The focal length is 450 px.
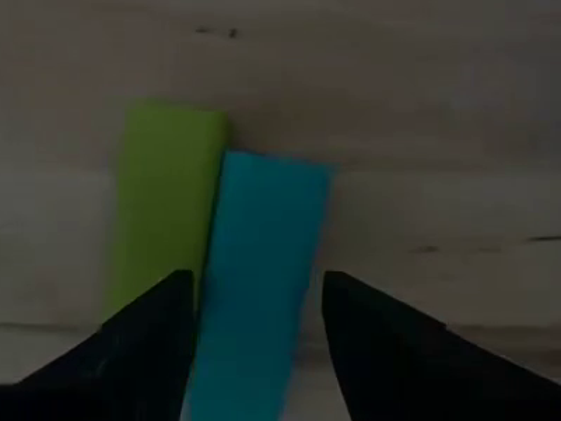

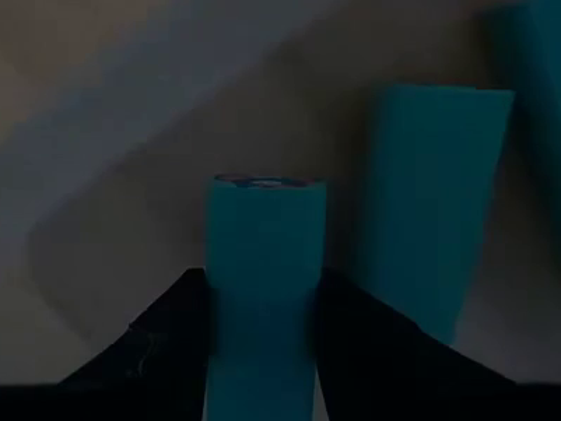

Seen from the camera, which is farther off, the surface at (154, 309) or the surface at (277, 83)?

surface at (277, 83)

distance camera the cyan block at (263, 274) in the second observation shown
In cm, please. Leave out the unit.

9.2

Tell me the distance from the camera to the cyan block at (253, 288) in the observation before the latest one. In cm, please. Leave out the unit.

11.0

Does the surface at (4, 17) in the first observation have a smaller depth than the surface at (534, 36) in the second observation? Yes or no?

No

